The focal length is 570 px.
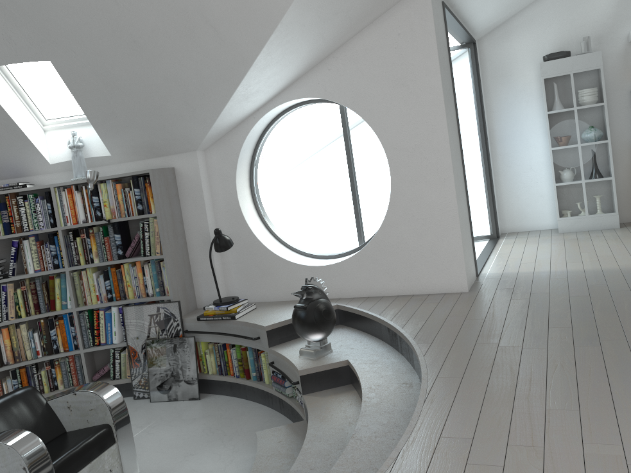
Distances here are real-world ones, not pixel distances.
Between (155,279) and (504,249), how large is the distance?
143 inches

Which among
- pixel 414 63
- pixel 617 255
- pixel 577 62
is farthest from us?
pixel 577 62

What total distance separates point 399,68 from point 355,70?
1.22 feet

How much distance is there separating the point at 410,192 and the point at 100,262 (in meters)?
2.89

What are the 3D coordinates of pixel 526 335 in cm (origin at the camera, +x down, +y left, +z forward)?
(58, -124, 337)

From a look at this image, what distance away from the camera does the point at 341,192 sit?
25.2m

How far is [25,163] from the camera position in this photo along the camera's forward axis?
5198 mm

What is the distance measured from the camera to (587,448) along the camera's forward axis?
2084 mm

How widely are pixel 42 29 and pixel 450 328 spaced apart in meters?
3.43

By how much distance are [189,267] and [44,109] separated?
14761 millimetres

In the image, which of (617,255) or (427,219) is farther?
(617,255)

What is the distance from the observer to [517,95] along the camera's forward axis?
22.9 feet

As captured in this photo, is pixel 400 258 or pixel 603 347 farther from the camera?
pixel 400 258

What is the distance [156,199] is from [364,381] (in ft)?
8.52

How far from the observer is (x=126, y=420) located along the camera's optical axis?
373 cm

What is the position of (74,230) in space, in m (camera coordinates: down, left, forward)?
(-0.06, 2.26, 5.33)

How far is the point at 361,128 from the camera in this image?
41.7m

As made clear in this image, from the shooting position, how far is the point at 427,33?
4366 mm

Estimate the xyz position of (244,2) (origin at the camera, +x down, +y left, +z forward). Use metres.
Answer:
(-1.46, 0.44, 3.50)

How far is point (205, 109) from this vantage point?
4.59 m

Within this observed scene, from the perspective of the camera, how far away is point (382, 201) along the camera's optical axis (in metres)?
41.9

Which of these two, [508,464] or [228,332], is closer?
[508,464]

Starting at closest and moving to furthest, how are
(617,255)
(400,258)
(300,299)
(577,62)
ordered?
1. (300,299)
2. (400,258)
3. (617,255)
4. (577,62)
